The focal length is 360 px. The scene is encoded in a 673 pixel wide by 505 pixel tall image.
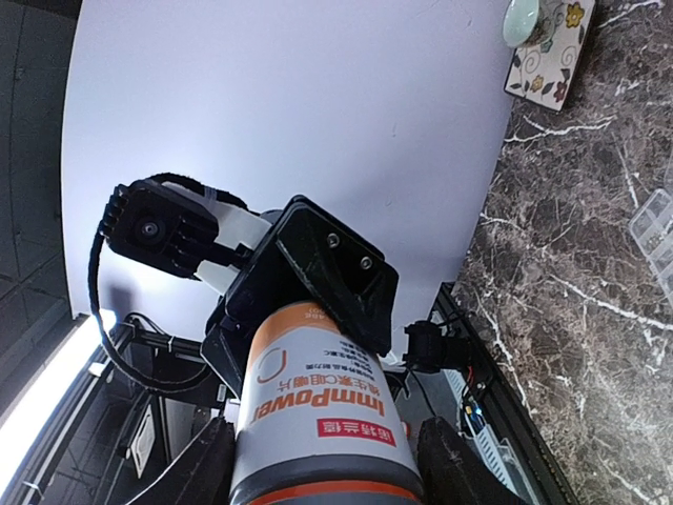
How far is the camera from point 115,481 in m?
3.614

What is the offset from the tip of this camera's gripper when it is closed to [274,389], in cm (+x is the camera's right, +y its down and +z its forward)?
(-1.5, -1.4, 0.2)

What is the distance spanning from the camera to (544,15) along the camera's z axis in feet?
1.380

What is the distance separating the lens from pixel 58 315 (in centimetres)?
296.5

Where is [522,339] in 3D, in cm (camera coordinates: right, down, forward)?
(30.5, 13.4, 49.5)

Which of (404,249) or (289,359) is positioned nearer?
(289,359)

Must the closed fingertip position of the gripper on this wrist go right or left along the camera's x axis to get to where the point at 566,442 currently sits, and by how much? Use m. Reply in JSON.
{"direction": "right", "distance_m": 0.305}

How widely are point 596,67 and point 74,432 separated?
41.99 inches

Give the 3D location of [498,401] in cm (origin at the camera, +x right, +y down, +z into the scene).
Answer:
(28.1, 24.1, 50.9)

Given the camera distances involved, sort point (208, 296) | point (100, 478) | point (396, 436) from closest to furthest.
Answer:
point (396, 436) < point (208, 296) < point (100, 478)

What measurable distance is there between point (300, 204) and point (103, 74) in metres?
0.704

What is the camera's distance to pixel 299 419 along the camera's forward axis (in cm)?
8.2

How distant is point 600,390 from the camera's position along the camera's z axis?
318mm

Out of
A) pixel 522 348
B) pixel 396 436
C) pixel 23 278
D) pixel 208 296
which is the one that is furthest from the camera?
pixel 23 278

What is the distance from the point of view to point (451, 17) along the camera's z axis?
0.592 m

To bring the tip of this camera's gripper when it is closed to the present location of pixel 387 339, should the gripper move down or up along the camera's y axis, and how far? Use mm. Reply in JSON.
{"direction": "up", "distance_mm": 21}

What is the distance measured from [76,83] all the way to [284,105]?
469 mm

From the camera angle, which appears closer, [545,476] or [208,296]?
[545,476]

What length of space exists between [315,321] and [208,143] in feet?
2.075

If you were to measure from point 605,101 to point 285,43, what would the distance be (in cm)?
55.6

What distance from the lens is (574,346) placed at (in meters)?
0.382

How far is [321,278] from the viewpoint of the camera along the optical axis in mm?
142

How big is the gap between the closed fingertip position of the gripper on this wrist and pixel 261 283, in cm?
9.9

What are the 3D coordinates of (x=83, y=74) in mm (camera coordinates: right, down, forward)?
(-517, -381, 581)

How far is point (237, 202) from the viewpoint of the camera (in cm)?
19.8

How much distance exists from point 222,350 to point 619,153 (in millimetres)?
492

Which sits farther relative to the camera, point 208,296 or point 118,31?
point 208,296
